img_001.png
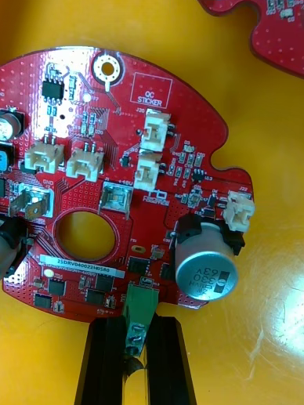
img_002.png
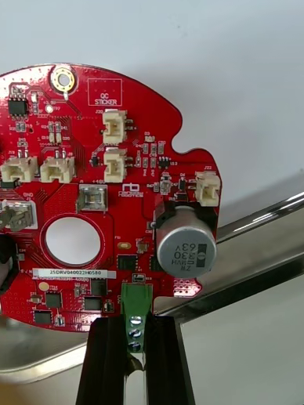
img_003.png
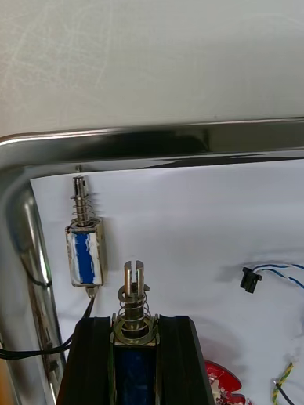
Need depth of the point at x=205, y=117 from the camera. roughly 13.7 cm
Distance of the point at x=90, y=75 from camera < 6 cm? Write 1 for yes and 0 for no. 0
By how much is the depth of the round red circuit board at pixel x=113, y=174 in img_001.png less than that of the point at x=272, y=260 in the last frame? 8.4 cm
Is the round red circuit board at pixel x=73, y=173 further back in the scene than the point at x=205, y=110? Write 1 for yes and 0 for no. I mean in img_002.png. 0
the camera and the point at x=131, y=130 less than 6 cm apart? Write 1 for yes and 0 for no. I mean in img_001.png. 0
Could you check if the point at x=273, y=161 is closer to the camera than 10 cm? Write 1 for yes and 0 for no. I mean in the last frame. 0
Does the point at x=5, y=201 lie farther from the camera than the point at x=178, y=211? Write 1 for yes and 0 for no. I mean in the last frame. 0
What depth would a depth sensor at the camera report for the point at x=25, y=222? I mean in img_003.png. roughly 14.6 cm
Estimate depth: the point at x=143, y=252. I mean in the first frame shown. roughly 9.7 cm
